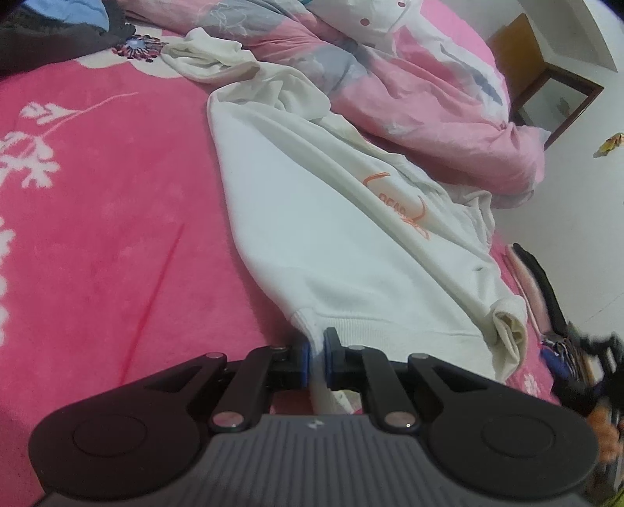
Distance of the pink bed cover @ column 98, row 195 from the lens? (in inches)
5.0
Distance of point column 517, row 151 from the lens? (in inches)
20.0
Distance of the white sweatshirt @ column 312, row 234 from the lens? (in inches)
8.3
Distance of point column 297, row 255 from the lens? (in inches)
7.2
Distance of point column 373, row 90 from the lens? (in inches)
20.2
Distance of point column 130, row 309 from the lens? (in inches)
4.3
